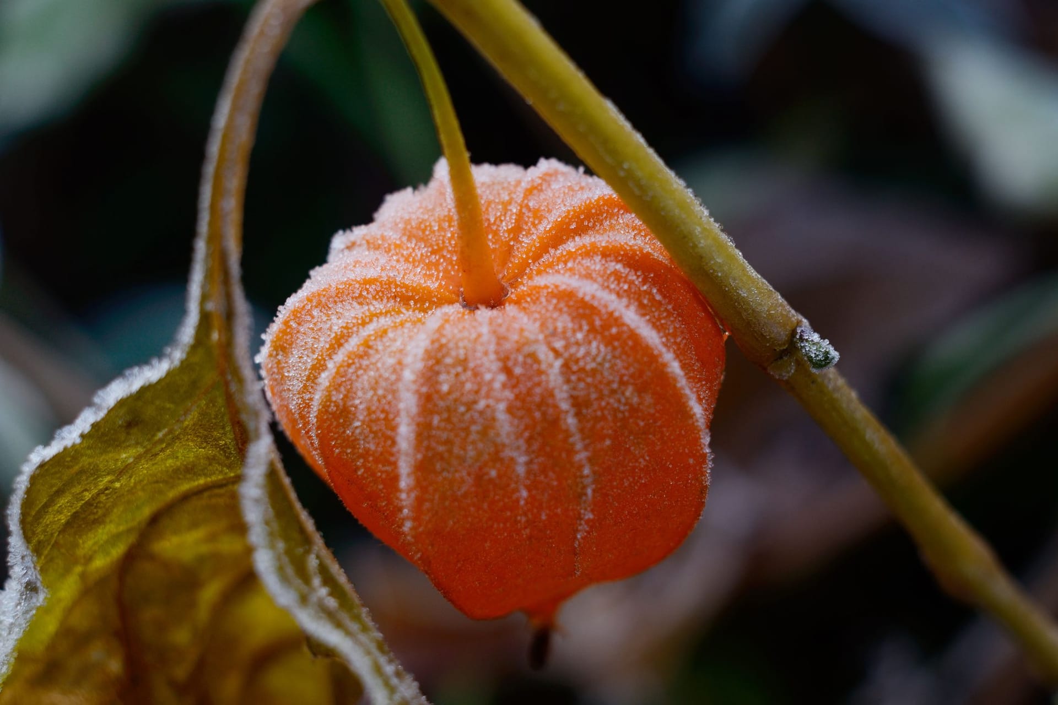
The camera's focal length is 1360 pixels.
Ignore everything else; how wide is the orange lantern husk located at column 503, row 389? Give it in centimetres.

4.3 cm

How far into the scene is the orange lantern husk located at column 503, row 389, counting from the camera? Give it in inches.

4.9 in

